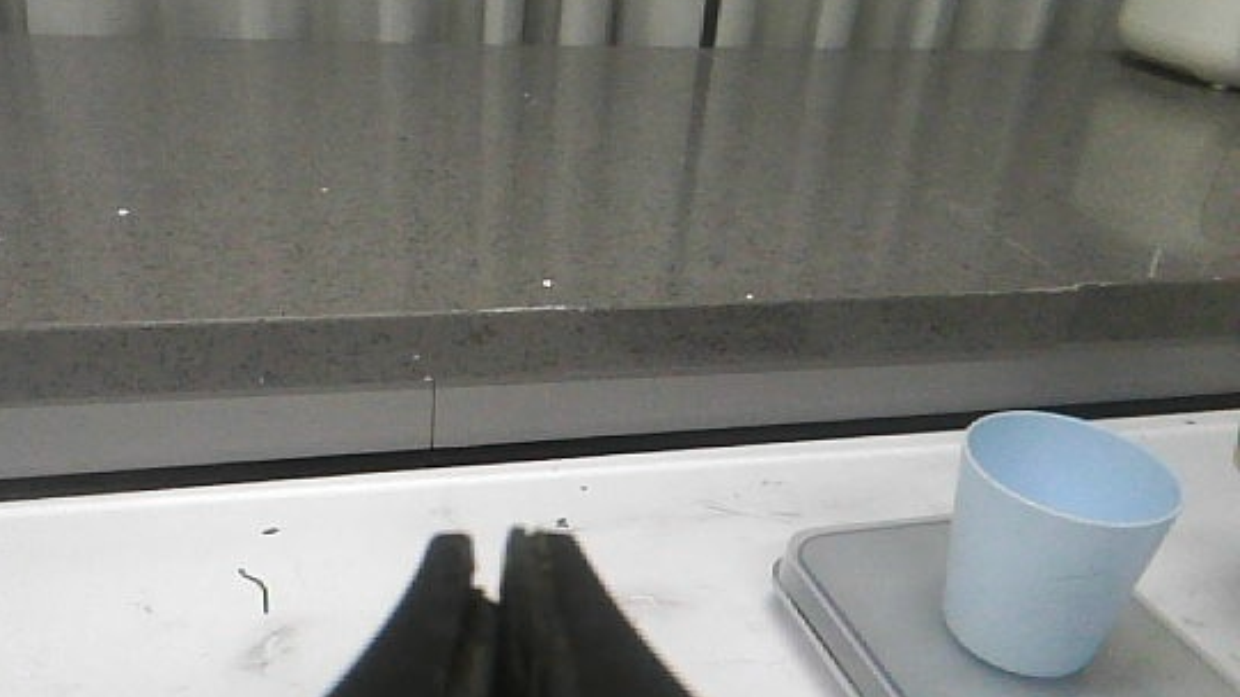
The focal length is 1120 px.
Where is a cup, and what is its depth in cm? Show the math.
Position in the image: (1027, 555)
Endpoints: (980, 655), (1094, 428)
Span in pixels = √((1094 − 980)² + (655 − 428)²) = 254 px
True span ≈ 10.0 cm
Depth = focal length × true span / span in pixels = 1120 × 10.0 / 254 = 44.1 cm
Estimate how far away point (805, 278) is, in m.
0.642
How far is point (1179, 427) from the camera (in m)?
0.709
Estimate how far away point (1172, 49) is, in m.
1.154
